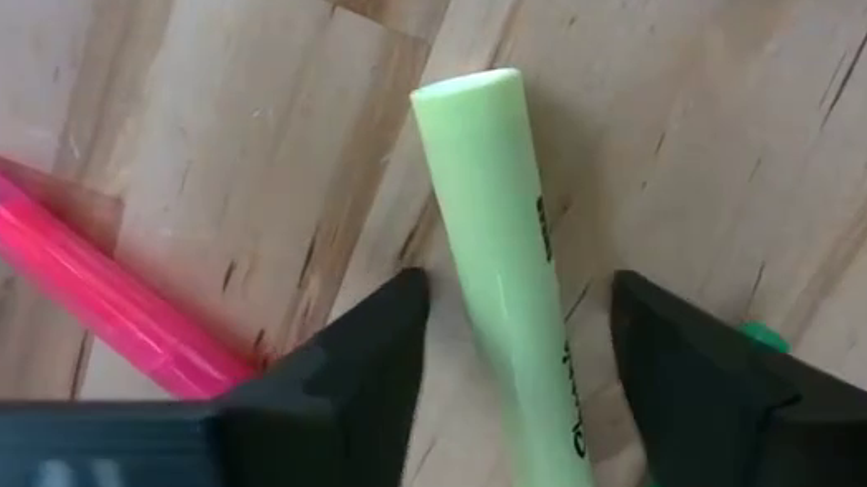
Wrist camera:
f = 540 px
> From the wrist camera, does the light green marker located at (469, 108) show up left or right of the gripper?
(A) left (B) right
(A) left
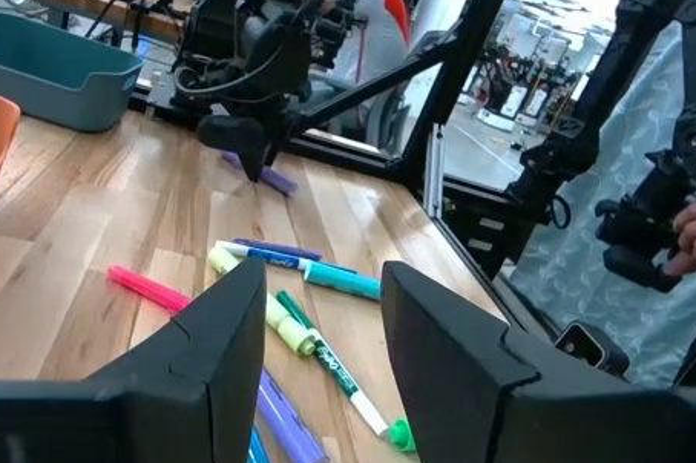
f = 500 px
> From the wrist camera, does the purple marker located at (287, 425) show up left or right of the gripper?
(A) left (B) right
(A) left
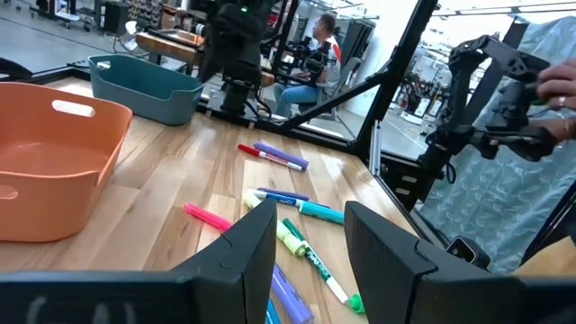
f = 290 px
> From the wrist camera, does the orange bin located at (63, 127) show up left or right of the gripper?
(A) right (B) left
(B) left
